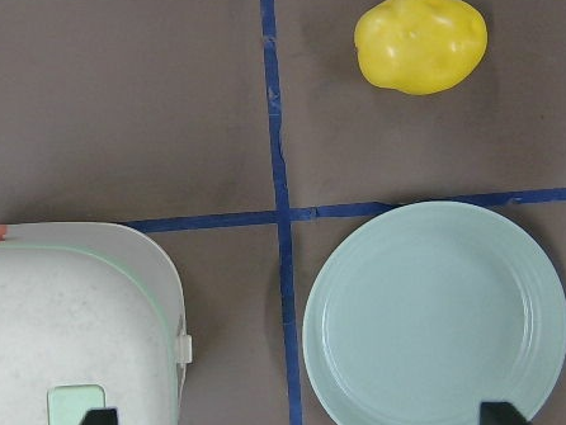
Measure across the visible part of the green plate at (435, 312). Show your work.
Real span ~ 20.1 cm
Edge pixels: (323, 403), (546, 255)
Span in the image = sqrt((546 - 323)**2 + (403 - 255)**2) = 268 px
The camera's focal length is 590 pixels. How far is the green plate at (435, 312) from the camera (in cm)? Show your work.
Depth = focal length * real span / span in the image = 590 * 20.1 / 268 = 44.2 cm
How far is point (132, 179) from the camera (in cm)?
44.9
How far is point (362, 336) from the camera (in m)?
0.454
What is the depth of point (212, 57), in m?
0.442
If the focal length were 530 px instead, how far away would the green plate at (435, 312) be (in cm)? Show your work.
Depth = focal length * real span / span in the image = 530 * 20.1 / 268 = 39.8 cm
